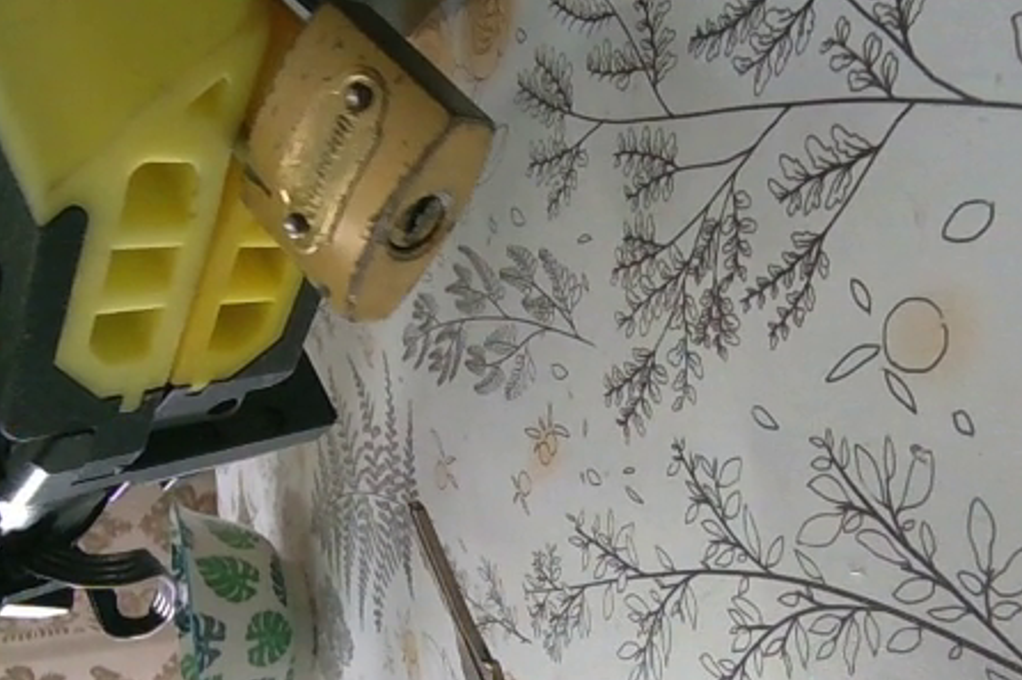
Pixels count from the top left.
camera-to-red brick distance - Red brick not found.
the small brass padlock depth from viewpoint - 10.3 centimetres.
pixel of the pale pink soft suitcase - Not in this picture.
